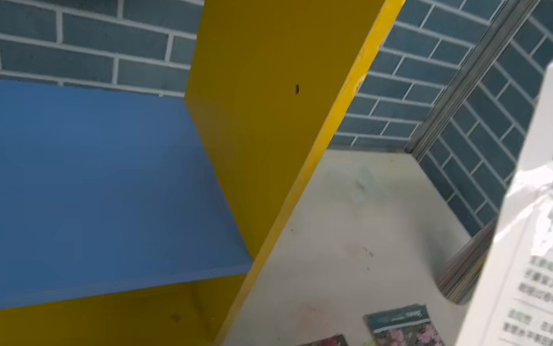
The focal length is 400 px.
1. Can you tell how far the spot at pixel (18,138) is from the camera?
32.6 centimeters
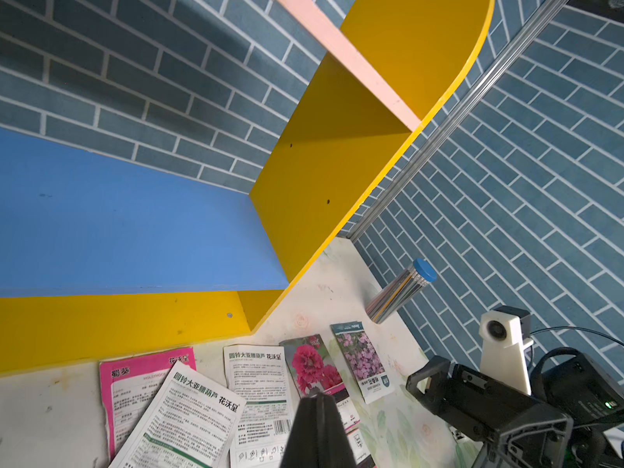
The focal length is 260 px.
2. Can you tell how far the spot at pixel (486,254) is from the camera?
74.5 centimeters
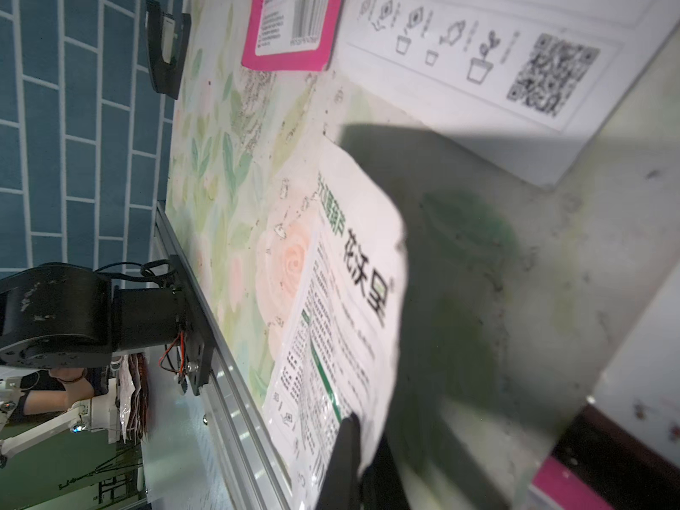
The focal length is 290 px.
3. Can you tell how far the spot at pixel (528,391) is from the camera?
7.4 centimeters
